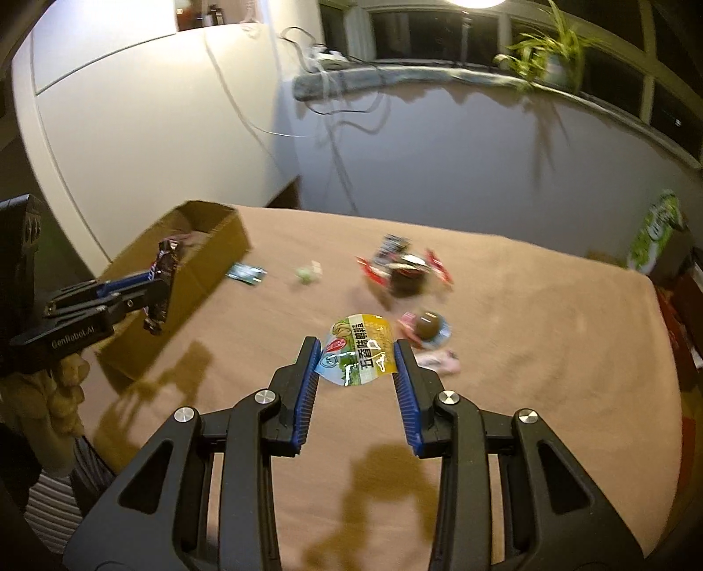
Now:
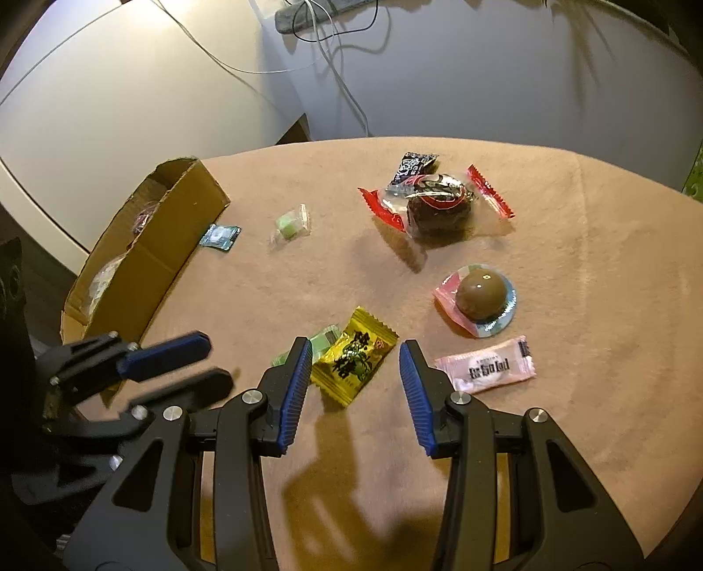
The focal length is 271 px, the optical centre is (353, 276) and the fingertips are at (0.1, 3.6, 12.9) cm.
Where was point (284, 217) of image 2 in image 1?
[302, 268]
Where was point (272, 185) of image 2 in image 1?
[286, 241]
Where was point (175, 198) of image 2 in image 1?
[219, 236]
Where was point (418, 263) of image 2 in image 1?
[390, 306]
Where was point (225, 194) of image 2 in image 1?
[248, 241]
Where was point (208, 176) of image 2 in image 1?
[240, 224]
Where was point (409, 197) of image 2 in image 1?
[388, 267]
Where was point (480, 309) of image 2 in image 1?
[426, 332]
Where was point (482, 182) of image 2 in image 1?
[434, 260]
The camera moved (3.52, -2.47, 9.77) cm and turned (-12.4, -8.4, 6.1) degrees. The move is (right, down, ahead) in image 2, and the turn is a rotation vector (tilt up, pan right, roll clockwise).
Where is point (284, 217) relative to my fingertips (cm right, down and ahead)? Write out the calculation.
In image 1: (302, 268)
Lens distortion: small
Corrected for the turn = (302, 268) rotated by (12.4, 8.4, -6.1) degrees = (338, 212)
Shift in x = 338 - 284 = 54 px
Pixels from centre = 338 - 353 = -15 px
Depth = (focal length * move right - pixels from centre * move ahead) / shift = (271 * 3.52 - (-15) * 9.77) / 54 = (953.92 - (-146.55)) / 54 = 1100.47 / 54 = 20.4 cm
Right of the camera ~ -5.5 cm
Down from the camera ~ -4.6 cm
Offset = (right, down, depth) - fingertips = (-5.5, -4.6, 20.4) - (0.1, 3.6, 12.9) = (-5.6, -8.2, 7.5) cm
Between the fingers? no
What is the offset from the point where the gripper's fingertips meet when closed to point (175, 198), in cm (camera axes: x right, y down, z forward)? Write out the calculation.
In image 1: (219, 236)
Lens distortion: too large to triangulate
Depth ~ 20.0 cm
Right of the camera ~ -16.3 cm
Down from the camera ~ -7.1 cm
Offset = (right, down, depth) - fingertips = (-16.3, -7.1, 20.0) - (0.1, 3.6, 12.9) = (-16.4, -10.7, 7.1) cm
Between the fingers? no
